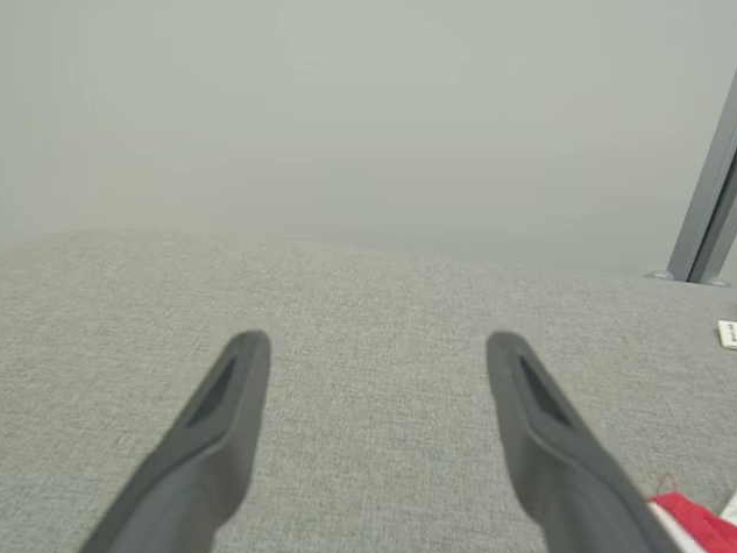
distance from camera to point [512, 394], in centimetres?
8.5
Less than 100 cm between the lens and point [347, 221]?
Yep.
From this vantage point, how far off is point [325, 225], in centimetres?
74.0
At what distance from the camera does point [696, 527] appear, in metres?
0.146
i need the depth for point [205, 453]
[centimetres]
7.9
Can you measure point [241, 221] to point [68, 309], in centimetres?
42.7
